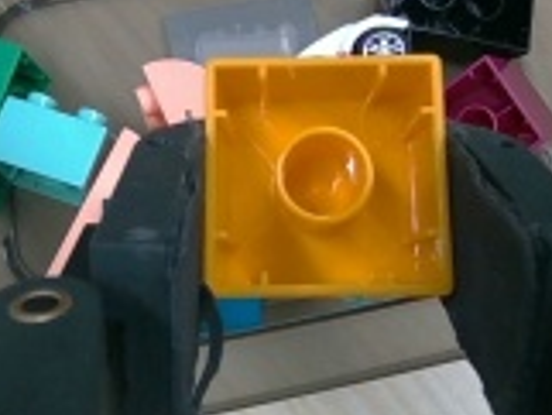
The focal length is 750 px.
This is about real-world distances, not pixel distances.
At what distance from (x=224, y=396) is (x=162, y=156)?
0.038 meters

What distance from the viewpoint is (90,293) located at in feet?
0.235

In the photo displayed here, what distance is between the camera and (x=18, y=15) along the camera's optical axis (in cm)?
25.0

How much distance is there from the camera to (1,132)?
20.9 centimetres

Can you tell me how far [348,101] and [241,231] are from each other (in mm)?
25

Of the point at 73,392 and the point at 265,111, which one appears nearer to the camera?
the point at 73,392

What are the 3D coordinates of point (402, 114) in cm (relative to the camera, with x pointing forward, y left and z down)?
(10.7, -1.8, -1.3)

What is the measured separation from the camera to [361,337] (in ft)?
0.366

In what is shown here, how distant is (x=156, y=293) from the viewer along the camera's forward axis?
0.073m

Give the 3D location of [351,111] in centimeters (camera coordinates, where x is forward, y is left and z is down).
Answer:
(10.7, -1.1, -1.4)

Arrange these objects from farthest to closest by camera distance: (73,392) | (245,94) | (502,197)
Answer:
(245,94) > (502,197) > (73,392)

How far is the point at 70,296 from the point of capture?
7.1cm

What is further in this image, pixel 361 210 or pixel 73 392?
pixel 361 210

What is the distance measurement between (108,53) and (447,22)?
11.3cm

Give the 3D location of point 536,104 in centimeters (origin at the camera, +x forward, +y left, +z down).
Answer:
(23.9, -8.4, -3.3)

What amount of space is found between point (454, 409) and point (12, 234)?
14.9 centimetres

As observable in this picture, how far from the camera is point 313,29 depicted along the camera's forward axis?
0.255 m

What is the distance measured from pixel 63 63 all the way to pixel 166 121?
0.187 ft

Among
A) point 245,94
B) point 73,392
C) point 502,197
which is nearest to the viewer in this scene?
point 73,392

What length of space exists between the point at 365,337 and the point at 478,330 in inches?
1.04

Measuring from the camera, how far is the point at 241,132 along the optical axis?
0.106 m

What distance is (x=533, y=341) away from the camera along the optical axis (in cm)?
7.6

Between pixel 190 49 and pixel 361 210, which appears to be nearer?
pixel 361 210
